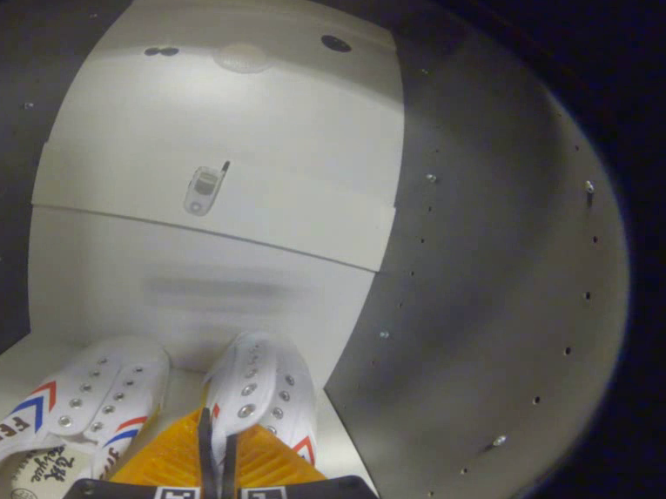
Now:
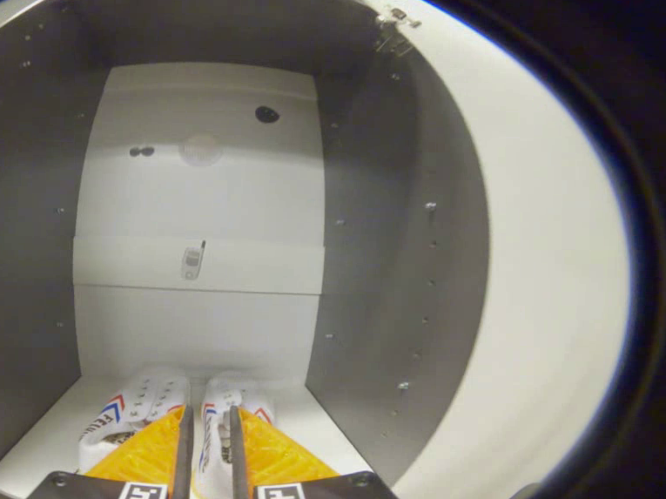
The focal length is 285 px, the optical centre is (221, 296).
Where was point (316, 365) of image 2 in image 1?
[348, 367]
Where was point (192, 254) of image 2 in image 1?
[207, 178]
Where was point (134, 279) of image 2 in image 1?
[114, 207]
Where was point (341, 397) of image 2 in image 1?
[379, 423]
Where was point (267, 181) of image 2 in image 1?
[330, 106]
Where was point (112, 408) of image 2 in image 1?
[34, 406]
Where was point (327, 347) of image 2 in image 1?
[373, 346]
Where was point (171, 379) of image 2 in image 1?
[141, 362]
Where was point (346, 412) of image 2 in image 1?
[382, 446]
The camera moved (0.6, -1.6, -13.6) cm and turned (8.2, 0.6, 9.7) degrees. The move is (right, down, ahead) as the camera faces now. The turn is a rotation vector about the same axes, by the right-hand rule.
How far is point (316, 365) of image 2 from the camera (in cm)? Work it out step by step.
Match in image 1: (348, 367)
Lens distortion: too large to triangulate
Depth ≈ 40.7 cm
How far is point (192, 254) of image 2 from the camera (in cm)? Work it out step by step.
Match in image 1: (207, 178)
Lens distortion: too large to triangulate
Depth ≈ 39.7 cm
